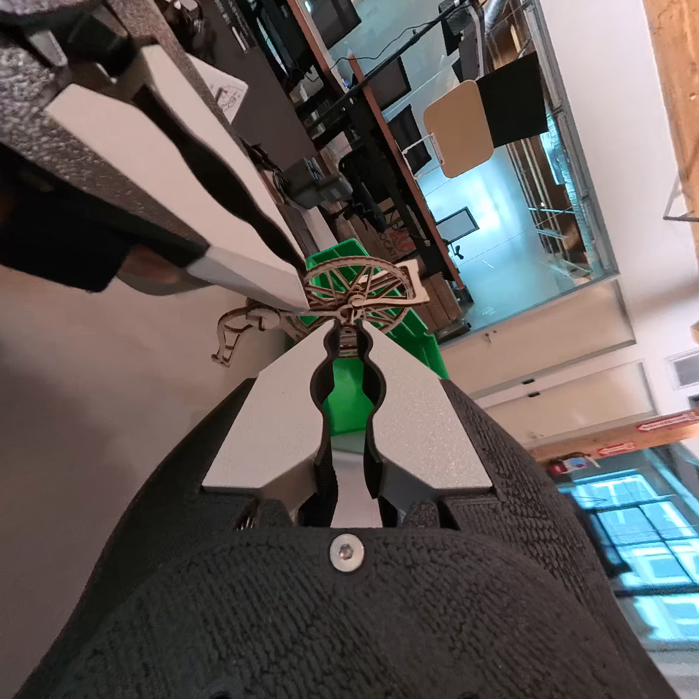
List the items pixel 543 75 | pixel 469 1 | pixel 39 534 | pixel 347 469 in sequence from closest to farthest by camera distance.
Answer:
1. pixel 39 534
2. pixel 347 469
3. pixel 469 1
4. pixel 543 75

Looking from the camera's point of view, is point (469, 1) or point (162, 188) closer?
point (162, 188)

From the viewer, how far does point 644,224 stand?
3.097m

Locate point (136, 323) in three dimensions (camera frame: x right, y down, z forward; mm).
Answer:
(-135, -16, 185)

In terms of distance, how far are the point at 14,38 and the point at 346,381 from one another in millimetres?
358

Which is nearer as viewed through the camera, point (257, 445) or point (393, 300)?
point (257, 445)

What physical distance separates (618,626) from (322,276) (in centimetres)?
33.2

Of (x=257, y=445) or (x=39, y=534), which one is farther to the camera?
(x=39, y=534)

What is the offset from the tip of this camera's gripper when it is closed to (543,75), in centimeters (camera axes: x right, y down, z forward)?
(191.1, -268.2, 273.6)

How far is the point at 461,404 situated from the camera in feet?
0.282

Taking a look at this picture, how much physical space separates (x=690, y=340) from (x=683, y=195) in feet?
5.520

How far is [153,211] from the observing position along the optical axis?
0.249ft

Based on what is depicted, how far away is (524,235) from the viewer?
3419 mm

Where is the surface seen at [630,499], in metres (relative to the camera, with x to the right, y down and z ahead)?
(4.561, 2.442, 4.768)

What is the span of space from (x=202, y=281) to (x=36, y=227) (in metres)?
0.047

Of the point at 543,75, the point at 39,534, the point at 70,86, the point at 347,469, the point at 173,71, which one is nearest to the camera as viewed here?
the point at 70,86

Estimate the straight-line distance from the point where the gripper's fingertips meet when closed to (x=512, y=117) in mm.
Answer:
1597

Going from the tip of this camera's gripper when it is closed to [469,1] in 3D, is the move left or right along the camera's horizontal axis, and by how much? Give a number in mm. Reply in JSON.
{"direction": "right", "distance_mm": 465}

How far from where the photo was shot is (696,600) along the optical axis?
401.0cm

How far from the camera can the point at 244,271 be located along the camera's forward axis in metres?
0.104

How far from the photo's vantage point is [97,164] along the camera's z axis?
6.7 centimetres

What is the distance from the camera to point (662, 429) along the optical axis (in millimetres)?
2692

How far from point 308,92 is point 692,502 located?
760.2cm

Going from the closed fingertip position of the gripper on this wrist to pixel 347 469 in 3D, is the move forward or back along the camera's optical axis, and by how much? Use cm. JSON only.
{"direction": "forward", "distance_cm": 16.3}

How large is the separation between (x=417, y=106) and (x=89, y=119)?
3.974 metres

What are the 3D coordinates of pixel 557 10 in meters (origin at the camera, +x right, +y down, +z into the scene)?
(1.817, -2.966, 2.565)

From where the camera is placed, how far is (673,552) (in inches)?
163.91
